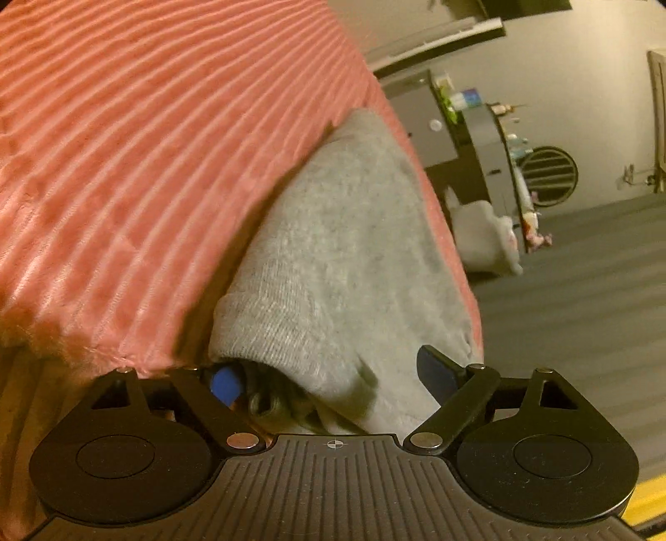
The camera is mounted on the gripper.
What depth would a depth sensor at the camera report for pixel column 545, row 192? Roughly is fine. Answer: approximately 180 centimetres
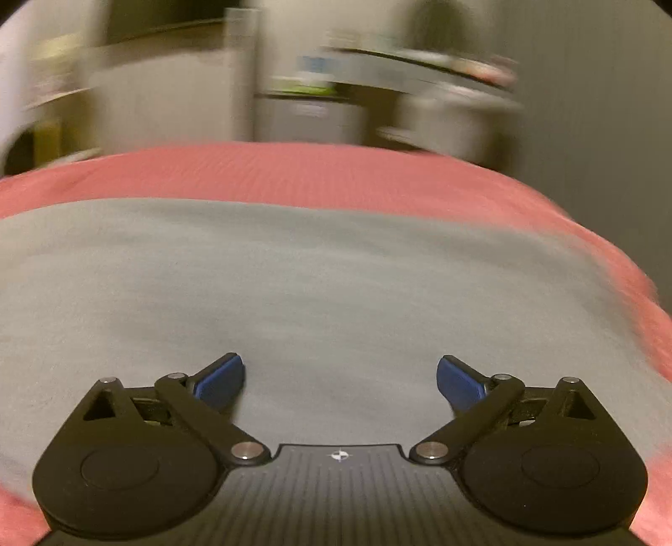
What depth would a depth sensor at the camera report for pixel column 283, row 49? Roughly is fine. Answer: approximately 137 centimetres
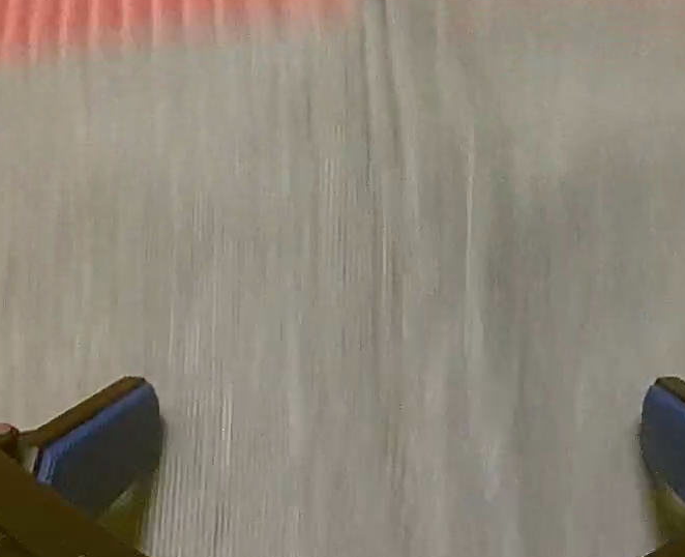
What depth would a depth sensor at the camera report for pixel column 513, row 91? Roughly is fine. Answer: approximately 22 centimetres
